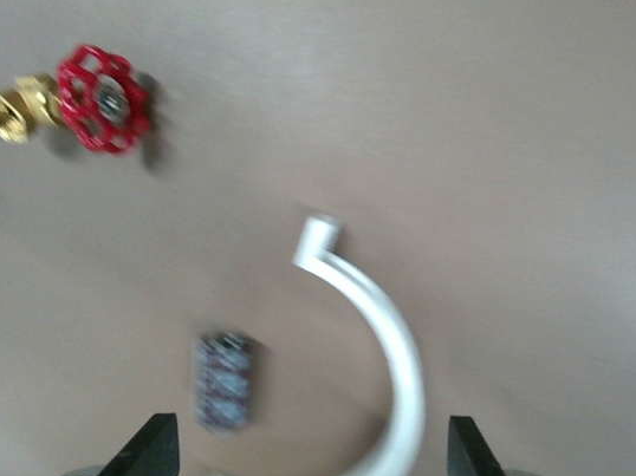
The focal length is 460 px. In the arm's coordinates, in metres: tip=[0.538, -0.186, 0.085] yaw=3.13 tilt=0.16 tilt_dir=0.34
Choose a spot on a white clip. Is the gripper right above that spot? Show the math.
White clip: at (397, 370)
Where the gripper would land: (349, 354)
Gap right in the picture ≈ 0.028 m
Gap up in the picture ≈ 0.000 m
Picture right, in the arm's axes = (cos(yaw), sin(yaw)) = (cos(3.13), sin(3.13)) = (-1.000, 0.012)
Picture up, in the arm's axes = (-sin(yaw), cos(yaw)) = (-0.012, -1.000)
Move = gap right × picture right + gap up × picture up = 0.028 × (-1.000, 0.012) + 0.000 × (-0.012, -1.000) = (-0.028, 0.000) m
Goal = tip + move = (0.538, -0.186) + (-0.028, 0.000) = (0.510, -0.186) m
Distance to move = √((-0.028)² + 0.000²) = 0.028 m
Lined up (within 0.02 m)? 0.028 ≥ 0.02, so no
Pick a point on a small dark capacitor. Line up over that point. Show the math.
Small dark capacitor: at (226, 382)
Where the gripper would land: (349, 354)
Gap right in the picture ≈ -0.061 m
Gap up in the picture ≈ -0.008 m
Picture right, in the arm's axes = (cos(yaw), sin(yaw)) = (cos(3.13), sin(3.13)) = (-1.000, 0.012)
Picture up, in the arm's axes = (-sin(yaw), cos(yaw)) = (-0.012, -1.000)
Move = gap right × picture right + gap up × picture up = -0.061 × (-1.000, 0.012) + (-0.008) × (-0.012, -1.000) = (0.061, 0.007) m
Goal = tip + move = (0.538, -0.186) + (0.061, 0.007) = (0.599, -0.179) m
Distance to move = √(0.061² + 0.007²) = 0.061 m
Already lined up (within 0.02 m)? 0.061 ≥ 0.02, so no
